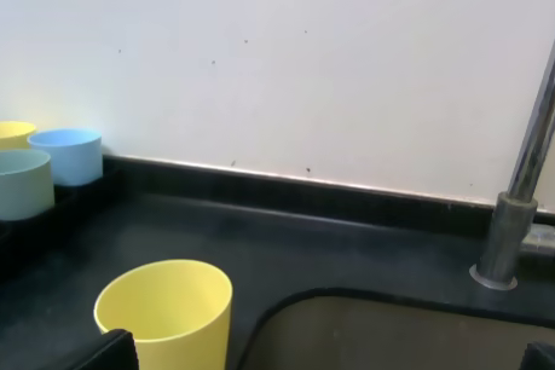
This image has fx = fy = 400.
Query: In a horizontally flipped copy of this photo, which side would the faucet be on compared with the yellow cup at (x=166, y=301), left or right?
Result: left
Query: Would pushing the yellow cup at (x=166, y=301) to the right, as seen from the camera, move it toward the green cup at (x=7, y=181)?
Result: no
Query: If a push sent the green cup at (x=7, y=181) sliding toward the faucet, which direction would it head from the camera's viewpoint, left or right?
Result: right
